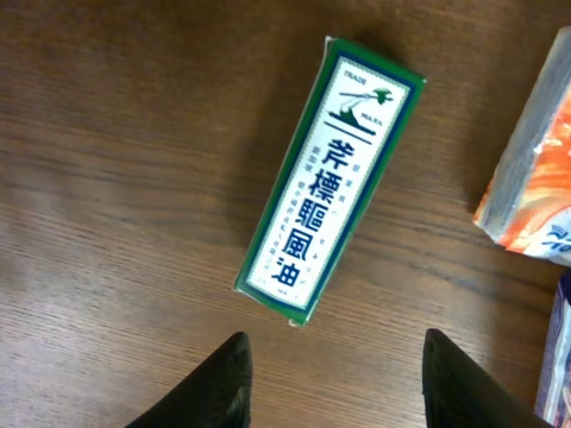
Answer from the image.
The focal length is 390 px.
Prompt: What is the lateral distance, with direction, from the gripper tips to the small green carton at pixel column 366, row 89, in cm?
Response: 0.9 centimetres right

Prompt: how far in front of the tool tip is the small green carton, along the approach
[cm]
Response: 5.4 centimetres

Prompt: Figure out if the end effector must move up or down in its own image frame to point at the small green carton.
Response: Up

